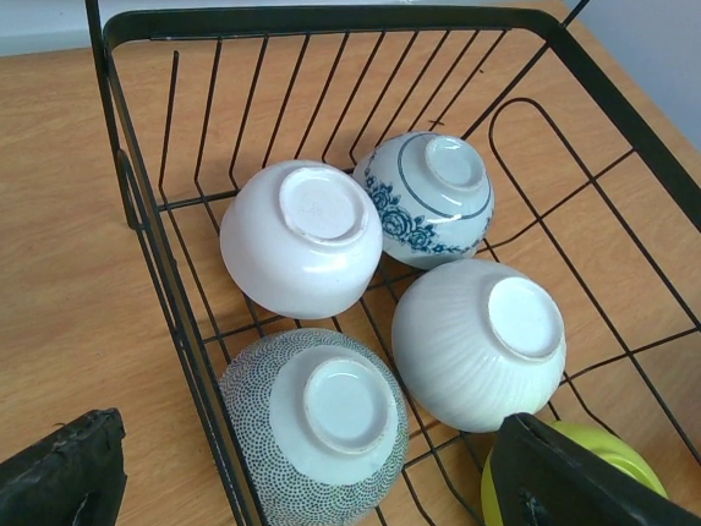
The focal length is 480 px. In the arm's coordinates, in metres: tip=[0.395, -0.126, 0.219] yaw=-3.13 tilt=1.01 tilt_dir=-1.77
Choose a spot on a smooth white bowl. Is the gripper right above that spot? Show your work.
Smooth white bowl: at (476, 330)
Where the gripper would land: (248, 474)
Offset right in the picture ≈ 0.143 m
Offset up in the picture ≈ 0.091 m
Picture right, in the arm's axes = (cos(yaw), sin(yaw)) = (cos(-3.13), sin(-3.13)) = (-1.000, -0.012)
Picture up, in the arm's axes = (-sin(yaw), cos(yaw)) = (0.012, -1.000)
Move = offset right × picture right + offset up × picture up = 0.143 × (-1.000, -0.012) + 0.091 × (0.012, -1.000) = (-0.142, -0.093) m
Goal = tip + move = (0.395, -0.126) + (-0.142, -0.093) = (0.253, -0.219) m
Distance to move = √((-0.142)² + (-0.093)²) = 0.170 m
Lined up (within 0.02 m)? 0.170 ≥ 0.02, so no
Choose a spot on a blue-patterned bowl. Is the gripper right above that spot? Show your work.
Blue-patterned bowl: at (313, 401)
Where the gripper would land: (248, 474)
Offset right in the picture ≈ 0.042 m
Offset up in the picture ≈ 0.042 m
Picture right, in the arm's axes = (cos(yaw), sin(yaw)) = (cos(-3.13), sin(-3.13)) = (-1.000, -0.012)
Picture up, in the arm's axes = (-sin(yaw), cos(yaw)) = (0.012, -1.000)
Move = offset right × picture right + offset up × picture up = 0.042 × (-1.000, -0.012) + 0.042 × (0.012, -1.000) = (-0.041, -0.043) m
Goal = tip + move = (0.395, -0.126) + (-0.041, -0.043) = (0.354, -0.169) m
Distance to move = √((-0.041)² + (-0.043)²) = 0.059 m
Lined up (within 0.02 m)? 0.059 ≥ 0.02, so no
